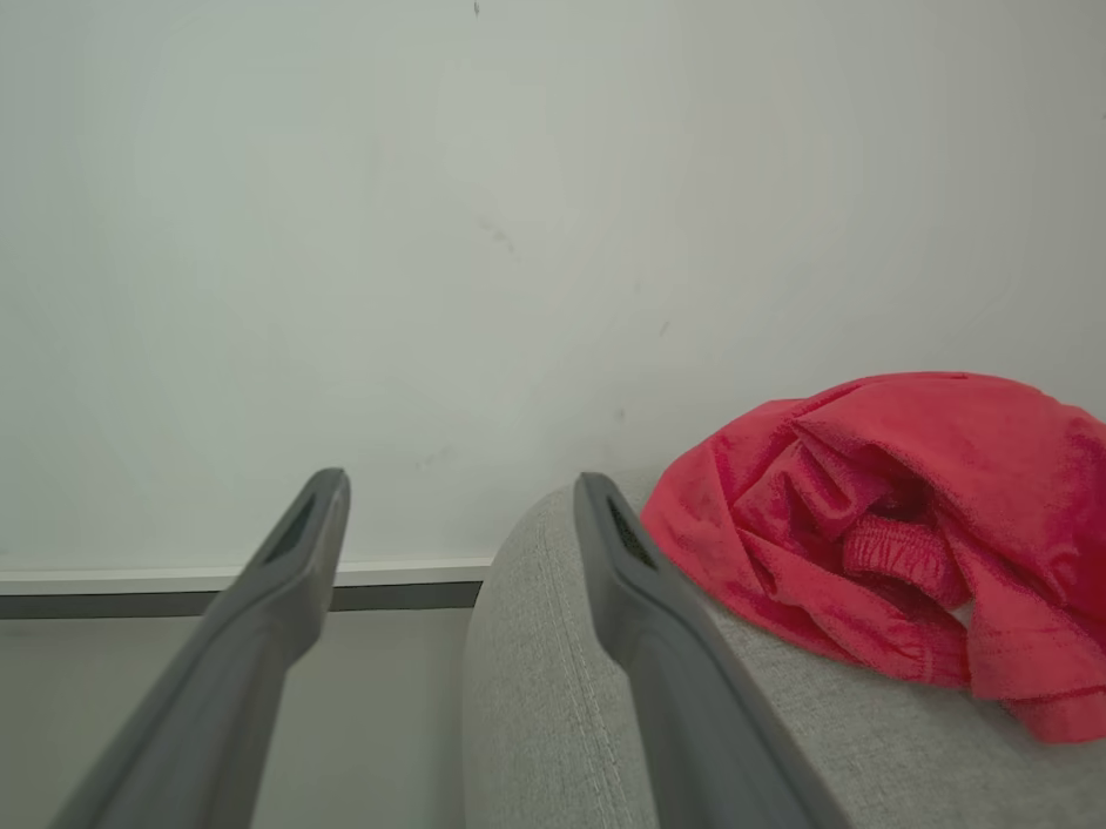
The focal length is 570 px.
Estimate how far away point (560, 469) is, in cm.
60.2
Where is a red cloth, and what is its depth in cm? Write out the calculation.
Location: (911, 496)
Edge pixels: (900, 678), (1014, 383)
Apparent size = √((1014 − 900)² + (678 − 383)²) = 316 px
Real size ≈ 10.7 cm
Distance from the camera = focal length × real size / apparent size = 570 × 10.7 / 316 = 19.3 cm
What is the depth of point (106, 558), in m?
0.63
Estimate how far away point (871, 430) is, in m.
0.19
